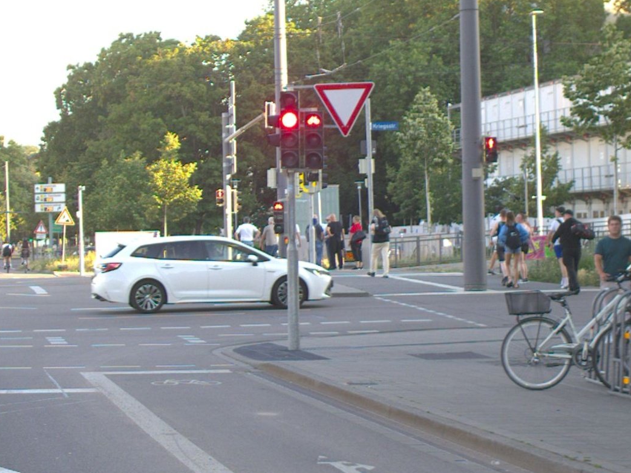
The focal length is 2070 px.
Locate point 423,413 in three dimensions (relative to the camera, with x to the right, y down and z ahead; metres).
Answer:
(0.93, 1.51, 17.89)

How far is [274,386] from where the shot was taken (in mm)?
22653

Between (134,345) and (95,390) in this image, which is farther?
(134,345)

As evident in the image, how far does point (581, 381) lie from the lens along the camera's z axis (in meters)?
20.1

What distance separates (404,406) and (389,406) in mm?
565

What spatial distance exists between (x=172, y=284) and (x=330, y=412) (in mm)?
19954

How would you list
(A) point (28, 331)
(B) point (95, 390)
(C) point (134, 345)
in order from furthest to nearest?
(A) point (28, 331) > (C) point (134, 345) > (B) point (95, 390)

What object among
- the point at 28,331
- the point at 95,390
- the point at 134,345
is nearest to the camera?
the point at 95,390

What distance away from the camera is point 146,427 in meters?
17.6

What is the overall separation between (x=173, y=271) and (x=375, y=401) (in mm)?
19511

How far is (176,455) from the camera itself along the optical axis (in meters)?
15.3

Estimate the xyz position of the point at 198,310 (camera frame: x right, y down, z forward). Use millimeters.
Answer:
(-2215, 1400, 39324)

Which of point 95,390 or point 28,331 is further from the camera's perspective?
point 28,331

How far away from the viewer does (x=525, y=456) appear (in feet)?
47.8

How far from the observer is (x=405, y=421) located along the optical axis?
18.3m

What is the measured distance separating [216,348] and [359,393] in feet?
31.5

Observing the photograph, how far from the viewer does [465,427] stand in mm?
16418

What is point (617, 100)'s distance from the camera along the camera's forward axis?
5125 cm

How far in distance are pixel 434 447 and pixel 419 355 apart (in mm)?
11429

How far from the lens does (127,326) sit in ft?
116

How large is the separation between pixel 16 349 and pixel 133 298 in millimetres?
9338

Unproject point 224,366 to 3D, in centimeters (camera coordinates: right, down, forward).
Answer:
(-118, 166, 2673)
